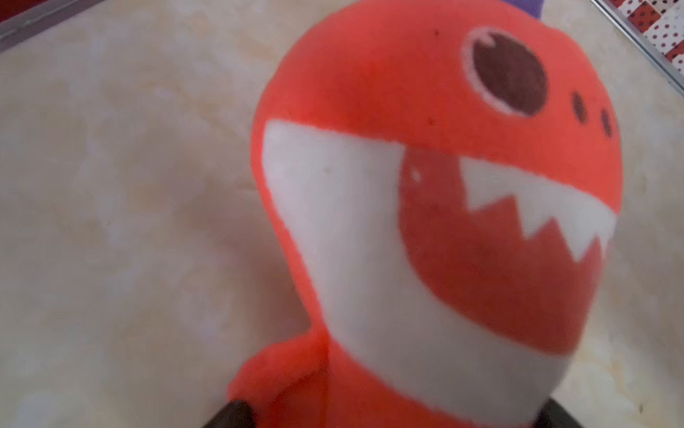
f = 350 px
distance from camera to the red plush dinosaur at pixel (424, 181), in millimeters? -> About 71 mm from the camera.
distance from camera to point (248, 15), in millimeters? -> About 185 mm from the camera.
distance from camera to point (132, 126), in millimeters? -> About 159 mm from the camera.
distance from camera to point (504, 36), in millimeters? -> About 80 mm from the camera.
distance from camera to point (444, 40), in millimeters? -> About 78 mm from the camera.
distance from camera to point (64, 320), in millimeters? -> About 135 mm from the camera.
